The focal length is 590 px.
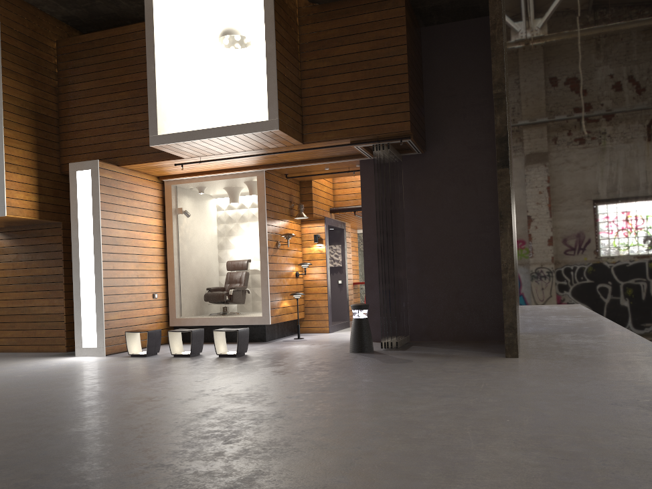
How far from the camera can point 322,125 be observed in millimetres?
8736

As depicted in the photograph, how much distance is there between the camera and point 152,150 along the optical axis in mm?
9634

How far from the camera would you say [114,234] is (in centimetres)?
960

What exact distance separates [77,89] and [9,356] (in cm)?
461

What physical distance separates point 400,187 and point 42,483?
7094mm

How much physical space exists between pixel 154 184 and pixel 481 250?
5.85 m

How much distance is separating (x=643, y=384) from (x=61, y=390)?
18.6ft

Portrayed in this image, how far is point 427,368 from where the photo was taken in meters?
6.58

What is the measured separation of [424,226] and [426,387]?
4.50 metres

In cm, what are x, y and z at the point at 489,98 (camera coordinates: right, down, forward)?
(256, -228, 938)

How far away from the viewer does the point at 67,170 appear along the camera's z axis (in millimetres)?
10159

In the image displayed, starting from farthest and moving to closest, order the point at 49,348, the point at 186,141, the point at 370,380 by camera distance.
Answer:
1. the point at 49,348
2. the point at 186,141
3. the point at 370,380

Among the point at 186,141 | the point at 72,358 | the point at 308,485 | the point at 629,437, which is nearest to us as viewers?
the point at 308,485

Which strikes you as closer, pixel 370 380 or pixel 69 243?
pixel 370 380

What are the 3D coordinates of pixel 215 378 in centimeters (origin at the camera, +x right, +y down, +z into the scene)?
(-123, 149, 653)

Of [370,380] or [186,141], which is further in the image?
[186,141]

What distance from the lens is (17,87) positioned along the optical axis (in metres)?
9.47

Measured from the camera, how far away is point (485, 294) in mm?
9245

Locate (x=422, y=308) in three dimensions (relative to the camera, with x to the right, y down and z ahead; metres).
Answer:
(1.55, 1.04, 9.55)

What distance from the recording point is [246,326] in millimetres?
10561

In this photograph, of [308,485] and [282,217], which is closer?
[308,485]

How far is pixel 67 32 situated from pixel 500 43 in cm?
758

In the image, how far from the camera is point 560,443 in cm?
347
